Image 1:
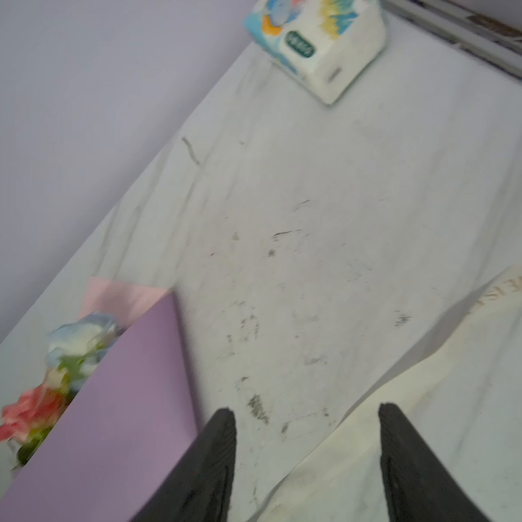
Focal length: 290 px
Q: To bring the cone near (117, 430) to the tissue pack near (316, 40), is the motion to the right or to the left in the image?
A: right
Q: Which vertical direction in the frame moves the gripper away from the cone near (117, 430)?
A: up
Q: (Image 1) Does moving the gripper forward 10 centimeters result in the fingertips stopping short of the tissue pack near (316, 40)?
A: yep
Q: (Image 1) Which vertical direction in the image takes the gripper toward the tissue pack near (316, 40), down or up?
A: up
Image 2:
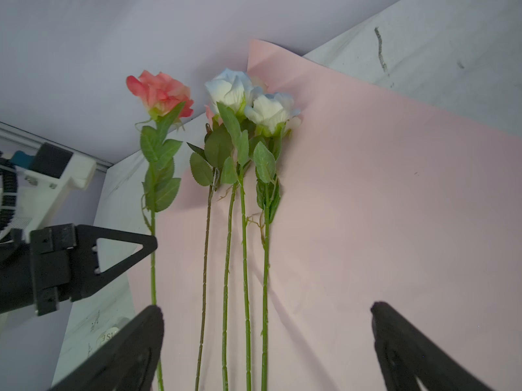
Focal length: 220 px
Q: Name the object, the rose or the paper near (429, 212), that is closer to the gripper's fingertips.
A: the paper
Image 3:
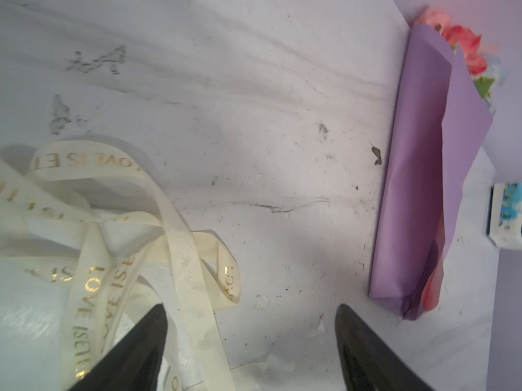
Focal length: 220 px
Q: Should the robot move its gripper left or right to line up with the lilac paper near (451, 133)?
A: right
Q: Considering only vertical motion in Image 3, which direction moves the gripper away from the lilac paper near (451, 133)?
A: down
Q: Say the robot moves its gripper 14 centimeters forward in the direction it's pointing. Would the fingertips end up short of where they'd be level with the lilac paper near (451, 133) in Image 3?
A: yep
